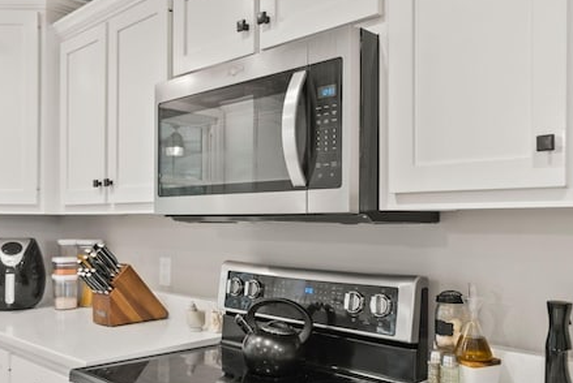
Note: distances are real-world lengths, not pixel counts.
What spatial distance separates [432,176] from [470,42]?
11.3 inches

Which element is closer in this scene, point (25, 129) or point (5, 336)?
point (5, 336)

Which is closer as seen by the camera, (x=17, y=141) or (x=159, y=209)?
(x=159, y=209)

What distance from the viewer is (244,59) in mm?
1559

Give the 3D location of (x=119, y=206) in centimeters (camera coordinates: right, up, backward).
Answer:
(-65, -6, -215)

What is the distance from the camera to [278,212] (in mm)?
1433

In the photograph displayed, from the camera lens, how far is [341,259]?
1746mm

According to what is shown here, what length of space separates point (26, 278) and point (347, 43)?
194 centimetres

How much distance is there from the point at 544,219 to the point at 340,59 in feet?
2.01

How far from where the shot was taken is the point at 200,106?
1.70 m

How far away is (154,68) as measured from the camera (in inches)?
78.4

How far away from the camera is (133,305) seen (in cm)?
218

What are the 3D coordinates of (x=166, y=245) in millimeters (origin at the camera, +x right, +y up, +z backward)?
(-522, -235, -2402)

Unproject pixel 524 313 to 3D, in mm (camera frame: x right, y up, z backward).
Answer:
(572, -296, -1379)

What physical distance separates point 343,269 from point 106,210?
1.04m

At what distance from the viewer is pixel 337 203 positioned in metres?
1.31

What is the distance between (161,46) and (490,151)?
124 centimetres

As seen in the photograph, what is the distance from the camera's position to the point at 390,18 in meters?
1.34

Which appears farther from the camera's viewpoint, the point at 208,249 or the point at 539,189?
the point at 208,249

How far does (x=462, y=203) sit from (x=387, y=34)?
0.44 metres

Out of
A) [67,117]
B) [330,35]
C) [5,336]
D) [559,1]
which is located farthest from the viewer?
[67,117]

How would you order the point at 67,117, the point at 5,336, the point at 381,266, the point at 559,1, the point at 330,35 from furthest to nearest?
the point at 67,117
the point at 5,336
the point at 381,266
the point at 330,35
the point at 559,1

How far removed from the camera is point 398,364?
4.71 ft
